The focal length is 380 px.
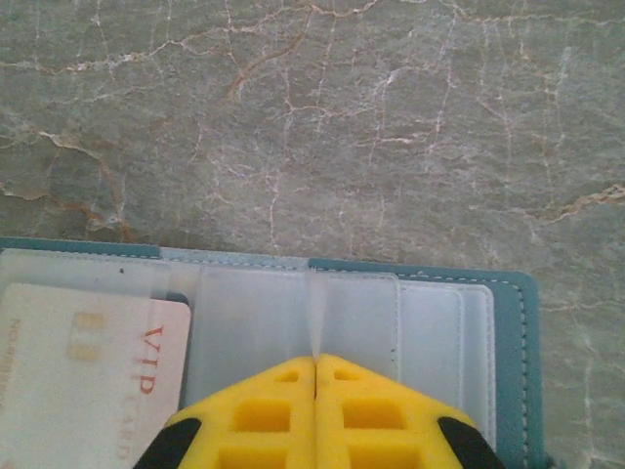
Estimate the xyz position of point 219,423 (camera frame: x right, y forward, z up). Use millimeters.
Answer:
(-16, 63, -32)

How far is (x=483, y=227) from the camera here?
102 mm

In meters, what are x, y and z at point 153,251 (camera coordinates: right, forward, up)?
(-0.046, 0.108, -0.006)

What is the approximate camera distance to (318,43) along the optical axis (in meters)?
0.116

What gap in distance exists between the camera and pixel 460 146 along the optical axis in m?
0.106

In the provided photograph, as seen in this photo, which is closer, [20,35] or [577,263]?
[577,263]

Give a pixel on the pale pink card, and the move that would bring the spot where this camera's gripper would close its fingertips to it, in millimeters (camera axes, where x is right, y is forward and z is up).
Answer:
[88, 370], offset (-58, 3, 0)

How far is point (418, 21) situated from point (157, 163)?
0.293ft

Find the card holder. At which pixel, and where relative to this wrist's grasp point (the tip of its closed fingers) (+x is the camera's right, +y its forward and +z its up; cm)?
[513,312], offset (4.9, 0.3, 1.5)

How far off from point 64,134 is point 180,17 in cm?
5.3

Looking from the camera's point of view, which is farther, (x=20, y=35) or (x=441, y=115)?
(x=20, y=35)

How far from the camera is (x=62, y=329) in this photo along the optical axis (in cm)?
9.9

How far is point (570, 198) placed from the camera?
10.0cm

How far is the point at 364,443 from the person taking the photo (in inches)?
2.27

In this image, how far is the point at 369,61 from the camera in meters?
0.113

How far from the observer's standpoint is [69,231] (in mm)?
115

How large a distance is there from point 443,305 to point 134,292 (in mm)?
81

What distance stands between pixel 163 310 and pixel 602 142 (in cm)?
12.5
